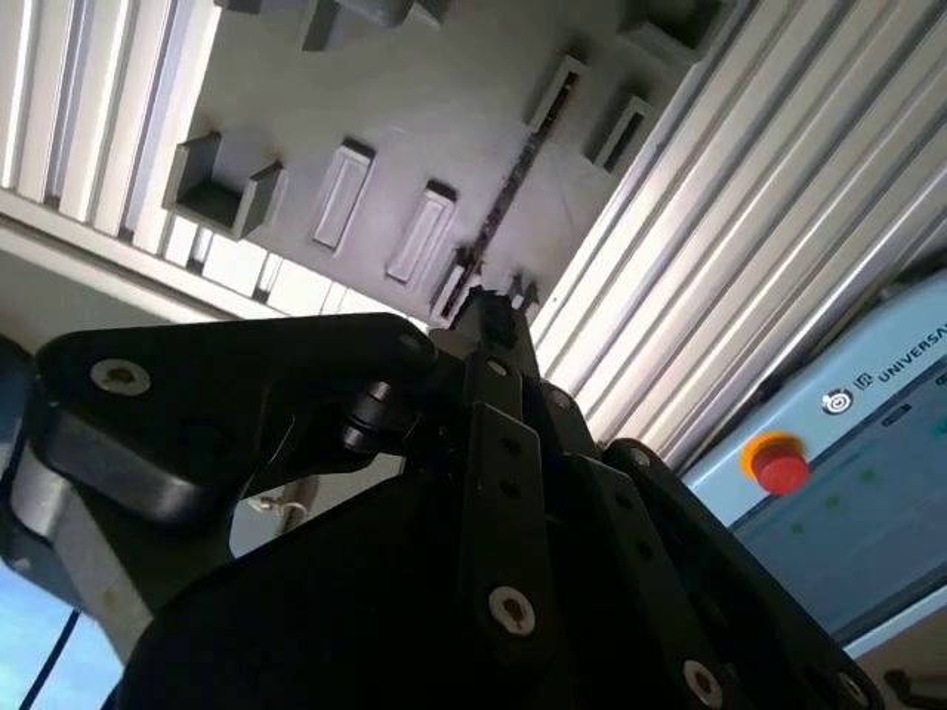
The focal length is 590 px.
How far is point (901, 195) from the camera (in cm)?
31.3
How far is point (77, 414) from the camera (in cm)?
6.5
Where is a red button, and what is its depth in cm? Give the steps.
Position in the image: (780, 469)
Opposite edges: (763, 447), (795, 489)
Size in the image = √((795 − 763)² + (489 − 447)²) = 53 px
Physical size ≈ 3.0 cm
Depth = focal length × physical size / size in the image = 590 × 3.0 / 53 = 33.4 cm
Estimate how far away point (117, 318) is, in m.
0.356
